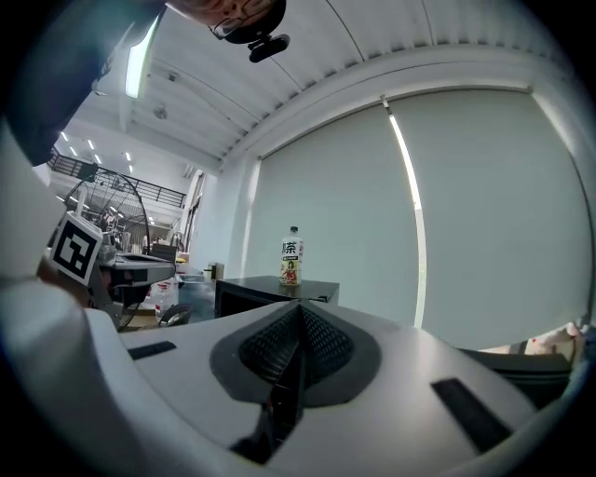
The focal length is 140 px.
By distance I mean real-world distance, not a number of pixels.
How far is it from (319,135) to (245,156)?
1192mm

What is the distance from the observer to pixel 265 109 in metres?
1.435

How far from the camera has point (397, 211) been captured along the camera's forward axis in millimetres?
797

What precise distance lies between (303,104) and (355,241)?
5.014 ft

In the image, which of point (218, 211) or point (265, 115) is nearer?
point (265, 115)

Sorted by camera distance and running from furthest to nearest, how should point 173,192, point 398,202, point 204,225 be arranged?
point 173,192, point 204,225, point 398,202

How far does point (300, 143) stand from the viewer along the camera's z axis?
1474mm

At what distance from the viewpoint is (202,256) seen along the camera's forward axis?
2228mm

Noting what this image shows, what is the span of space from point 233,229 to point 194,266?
187.6 cm

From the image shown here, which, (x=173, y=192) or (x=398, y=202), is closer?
(x=398, y=202)

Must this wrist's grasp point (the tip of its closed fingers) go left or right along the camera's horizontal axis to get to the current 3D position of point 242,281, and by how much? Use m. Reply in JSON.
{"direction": "left", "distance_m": 0.205}

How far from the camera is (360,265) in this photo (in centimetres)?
89.3

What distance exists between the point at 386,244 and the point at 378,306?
15.79 inches

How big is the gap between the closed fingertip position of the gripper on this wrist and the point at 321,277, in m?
0.997

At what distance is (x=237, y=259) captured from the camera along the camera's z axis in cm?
164.0

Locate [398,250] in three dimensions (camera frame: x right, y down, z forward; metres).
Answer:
(0.592, 0.089, 0.763)

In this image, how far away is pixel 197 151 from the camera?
82.07 inches

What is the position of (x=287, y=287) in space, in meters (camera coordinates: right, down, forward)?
(-0.047, 0.172, 0.451)

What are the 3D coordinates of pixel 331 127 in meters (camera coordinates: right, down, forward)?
(0.315, -1.123, 1.229)

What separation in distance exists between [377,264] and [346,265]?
0.210 meters

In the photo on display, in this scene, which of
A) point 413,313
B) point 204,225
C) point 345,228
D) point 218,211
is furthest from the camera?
point 204,225

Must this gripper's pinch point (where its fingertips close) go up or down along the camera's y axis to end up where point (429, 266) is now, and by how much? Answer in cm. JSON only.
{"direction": "down", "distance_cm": 12.7}

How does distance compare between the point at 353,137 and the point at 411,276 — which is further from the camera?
the point at 353,137

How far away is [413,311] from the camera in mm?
637

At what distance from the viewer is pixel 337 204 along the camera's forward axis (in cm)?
106.9

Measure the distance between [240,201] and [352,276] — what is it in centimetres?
157.6

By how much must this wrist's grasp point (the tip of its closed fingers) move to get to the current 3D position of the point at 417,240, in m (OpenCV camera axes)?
(0.698, -0.022, 0.592)
